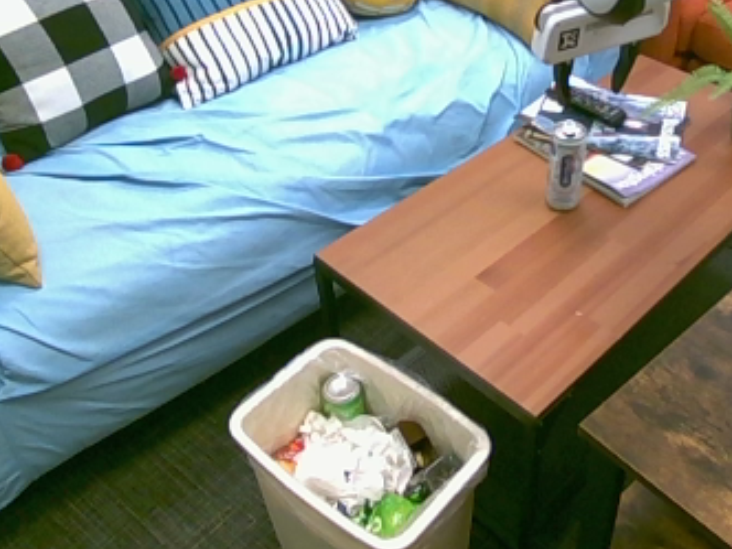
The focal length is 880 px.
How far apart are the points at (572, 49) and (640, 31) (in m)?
0.110
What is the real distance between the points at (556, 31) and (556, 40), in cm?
1.4
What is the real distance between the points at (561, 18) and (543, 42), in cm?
4.0
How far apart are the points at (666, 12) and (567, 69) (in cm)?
15.6
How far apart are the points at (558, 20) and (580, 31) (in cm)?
4.7
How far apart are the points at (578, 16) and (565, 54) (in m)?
0.056
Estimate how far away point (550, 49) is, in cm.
113.9
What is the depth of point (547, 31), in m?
1.122
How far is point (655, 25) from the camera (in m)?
1.208
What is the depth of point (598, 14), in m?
0.982
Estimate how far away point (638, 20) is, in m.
1.185
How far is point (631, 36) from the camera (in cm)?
119.8
